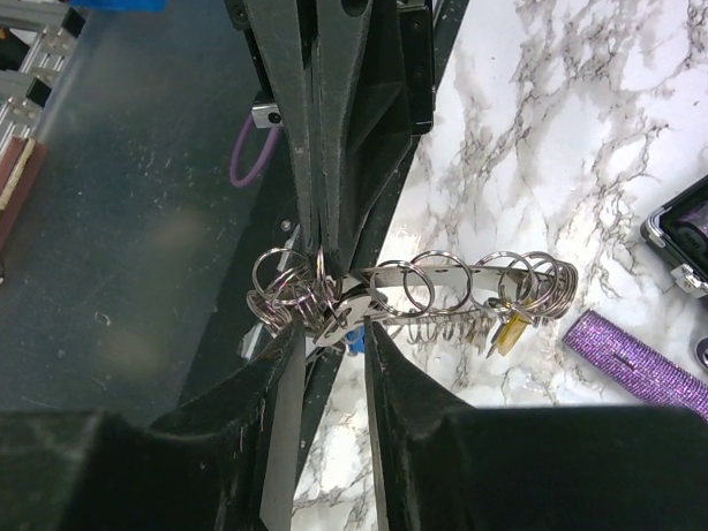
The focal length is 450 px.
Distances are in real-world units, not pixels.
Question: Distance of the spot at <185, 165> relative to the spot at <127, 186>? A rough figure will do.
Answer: Roughly 3 in in a straight line.

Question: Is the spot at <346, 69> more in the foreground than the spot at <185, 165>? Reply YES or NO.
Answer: YES

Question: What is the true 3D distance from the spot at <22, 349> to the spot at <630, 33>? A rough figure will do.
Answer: Straight line: 30 in.

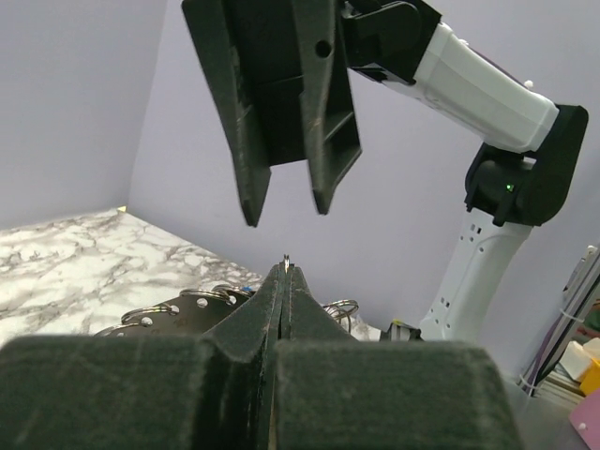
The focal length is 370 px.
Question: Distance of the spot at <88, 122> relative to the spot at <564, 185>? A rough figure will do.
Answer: Roughly 33 in in a straight line.

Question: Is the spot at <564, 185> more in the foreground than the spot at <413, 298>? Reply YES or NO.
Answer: YES

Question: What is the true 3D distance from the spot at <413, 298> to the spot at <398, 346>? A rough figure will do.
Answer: Straight line: 33 in.

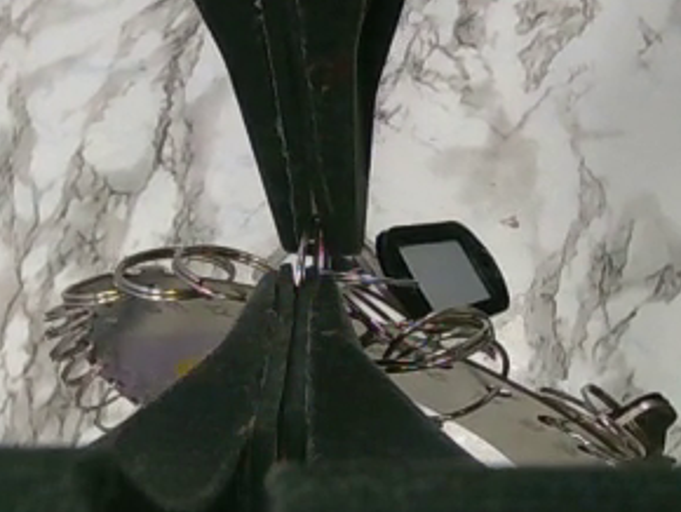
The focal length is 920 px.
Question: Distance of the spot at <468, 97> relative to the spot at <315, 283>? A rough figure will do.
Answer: Roughly 14 in in a straight line.

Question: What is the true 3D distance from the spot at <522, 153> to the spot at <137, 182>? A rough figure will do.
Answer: Straight line: 8 in.

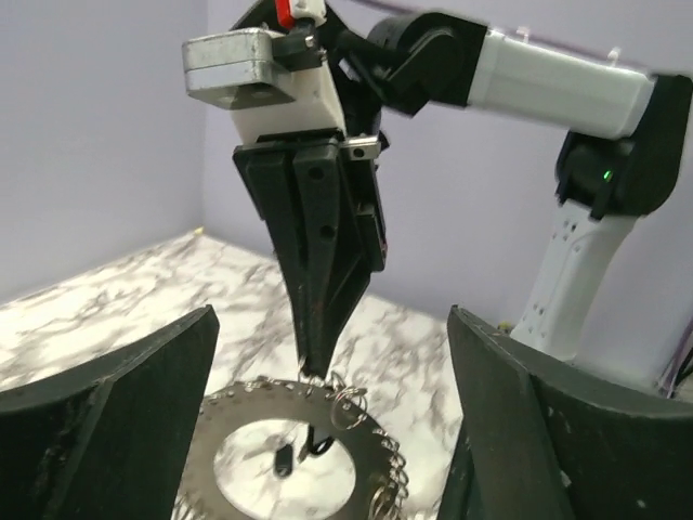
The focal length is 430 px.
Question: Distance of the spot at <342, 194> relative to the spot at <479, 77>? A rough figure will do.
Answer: Roughly 6 in in a straight line.

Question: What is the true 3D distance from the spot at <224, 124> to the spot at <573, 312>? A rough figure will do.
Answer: Straight line: 32 in.

